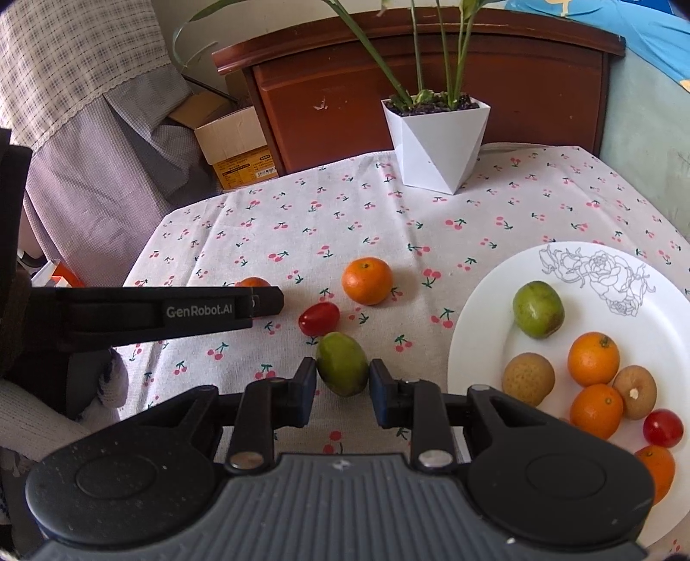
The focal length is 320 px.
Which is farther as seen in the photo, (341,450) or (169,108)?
(169,108)

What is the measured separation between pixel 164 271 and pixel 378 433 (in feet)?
0.85

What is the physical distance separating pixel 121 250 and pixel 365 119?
1.487 feet

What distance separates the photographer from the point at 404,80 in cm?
28.8

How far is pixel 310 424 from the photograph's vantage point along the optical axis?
166 millimetres

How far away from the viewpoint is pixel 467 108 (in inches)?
9.71

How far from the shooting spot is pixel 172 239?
331 mm

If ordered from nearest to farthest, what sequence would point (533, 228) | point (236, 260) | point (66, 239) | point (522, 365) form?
1. point (522, 365)
2. point (533, 228)
3. point (236, 260)
4. point (66, 239)

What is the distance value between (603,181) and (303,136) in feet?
1.18

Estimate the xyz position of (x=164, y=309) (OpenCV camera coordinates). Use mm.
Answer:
(-62, 7, 102)

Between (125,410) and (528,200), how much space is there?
38.8 centimetres

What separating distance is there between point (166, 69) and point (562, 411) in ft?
2.33

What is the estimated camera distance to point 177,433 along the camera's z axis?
6.0 cm

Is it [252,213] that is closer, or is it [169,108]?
[252,213]

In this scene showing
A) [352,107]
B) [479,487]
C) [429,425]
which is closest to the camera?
[479,487]

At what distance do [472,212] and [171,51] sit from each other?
778 mm

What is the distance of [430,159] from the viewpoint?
0.26 m

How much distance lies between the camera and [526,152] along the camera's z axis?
0.32 meters

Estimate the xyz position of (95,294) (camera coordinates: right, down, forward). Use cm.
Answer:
(-8.0, 0.1, 8.2)

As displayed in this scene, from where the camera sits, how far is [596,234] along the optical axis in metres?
0.21

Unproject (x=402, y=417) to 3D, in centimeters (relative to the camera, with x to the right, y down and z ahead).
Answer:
(1.9, 4.0, 9.4)

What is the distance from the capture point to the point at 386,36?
244 mm

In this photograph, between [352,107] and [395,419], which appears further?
[352,107]
